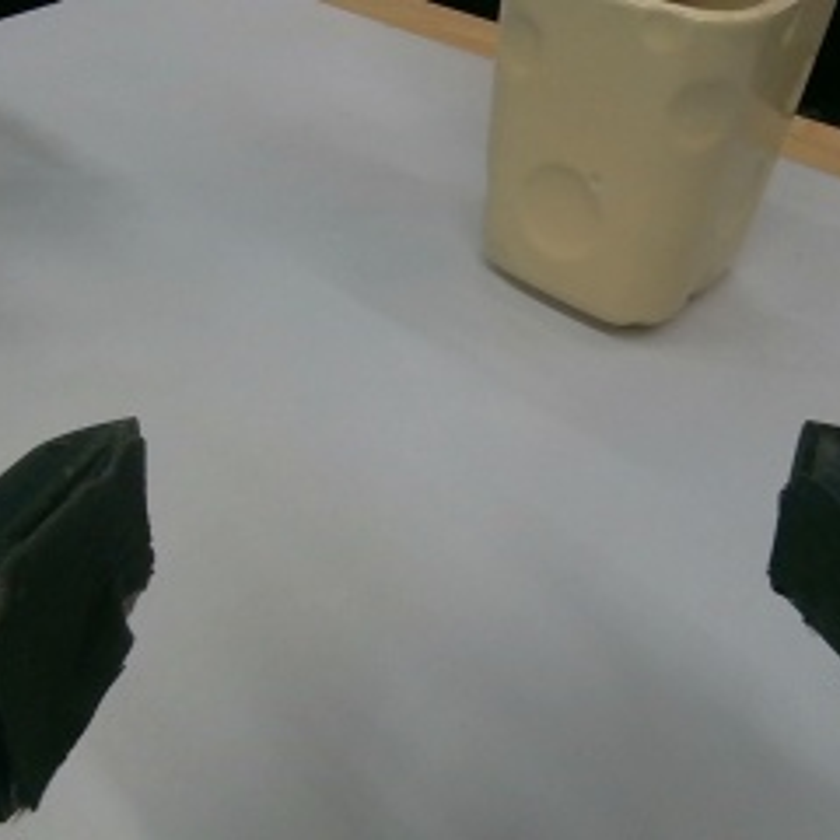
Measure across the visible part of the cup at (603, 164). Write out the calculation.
Actual span ~ 9.5 cm
Edge pixels: (488, 164), (775, 164)
Span in the image = 775 - 488 = 287 px
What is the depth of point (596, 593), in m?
0.20
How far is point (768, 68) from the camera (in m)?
0.21
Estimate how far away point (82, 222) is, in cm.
32.7
